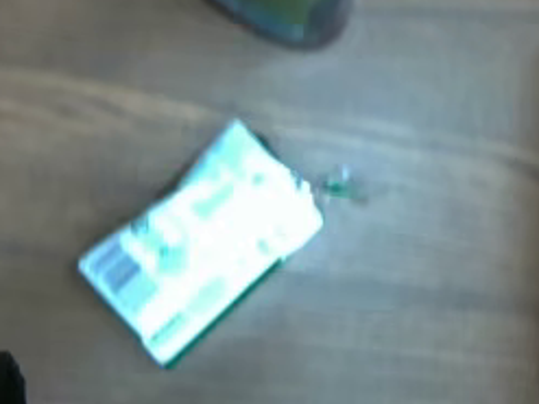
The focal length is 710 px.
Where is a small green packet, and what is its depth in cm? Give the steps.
Location: (171, 269)
Opposite edges: (120, 315), (286, 167)
Span in the image = √((286 − 120)² + (315 − 167)²) = 222 px
Actual span ≈ 8.6 cm
Distance = focal length × actual span ÷ span in the image = 710 × 8.6 ÷ 222 = 27.5 cm
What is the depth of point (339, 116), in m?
0.333
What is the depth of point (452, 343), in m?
0.330
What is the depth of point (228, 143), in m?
0.292
